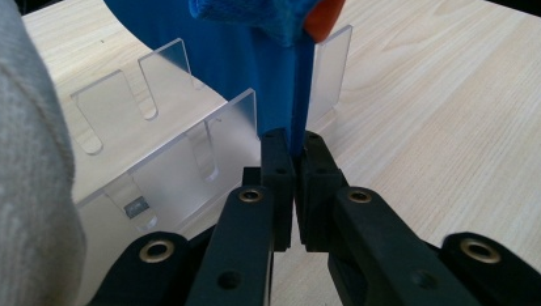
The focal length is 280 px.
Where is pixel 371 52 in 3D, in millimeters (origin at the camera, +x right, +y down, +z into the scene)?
(91, -90, 255)

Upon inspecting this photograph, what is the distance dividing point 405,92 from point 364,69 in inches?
1.53

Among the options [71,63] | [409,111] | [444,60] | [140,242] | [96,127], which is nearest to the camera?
[140,242]

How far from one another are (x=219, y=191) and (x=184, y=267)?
112 millimetres

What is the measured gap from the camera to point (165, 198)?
0.136 meters

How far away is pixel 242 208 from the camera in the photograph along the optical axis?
71 mm

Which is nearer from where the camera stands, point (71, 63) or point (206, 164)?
point (206, 164)

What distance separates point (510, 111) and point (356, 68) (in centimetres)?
11.7

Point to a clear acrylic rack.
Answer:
(190,137)

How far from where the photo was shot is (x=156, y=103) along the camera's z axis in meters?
0.194

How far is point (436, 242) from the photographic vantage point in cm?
15.6

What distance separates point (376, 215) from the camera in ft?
0.226

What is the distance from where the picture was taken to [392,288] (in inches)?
1.92

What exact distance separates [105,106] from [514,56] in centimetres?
32.2

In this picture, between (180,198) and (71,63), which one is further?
(71,63)

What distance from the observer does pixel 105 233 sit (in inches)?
4.76

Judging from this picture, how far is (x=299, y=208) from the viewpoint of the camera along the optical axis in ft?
0.297

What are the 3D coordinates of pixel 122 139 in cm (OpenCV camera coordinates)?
(-9.9, -0.9, 18.9)
